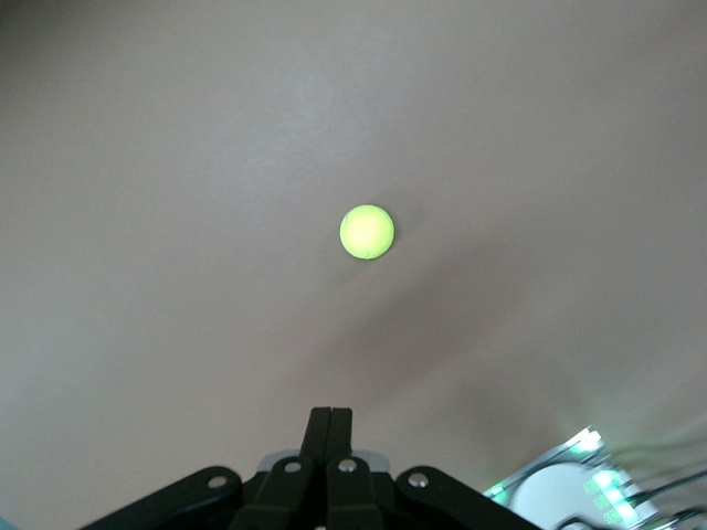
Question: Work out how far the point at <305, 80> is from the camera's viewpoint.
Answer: about 19.2 inches

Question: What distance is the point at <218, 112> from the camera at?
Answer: about 19.4 inches

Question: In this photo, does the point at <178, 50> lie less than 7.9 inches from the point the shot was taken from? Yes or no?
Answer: no

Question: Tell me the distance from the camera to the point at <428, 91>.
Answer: about 19.5 inches

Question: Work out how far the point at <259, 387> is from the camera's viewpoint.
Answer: about 22.9 inches

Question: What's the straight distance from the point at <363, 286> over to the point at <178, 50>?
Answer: about 13.8 inches

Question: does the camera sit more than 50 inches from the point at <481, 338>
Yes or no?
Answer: no

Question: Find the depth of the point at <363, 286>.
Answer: about 21.9 inches

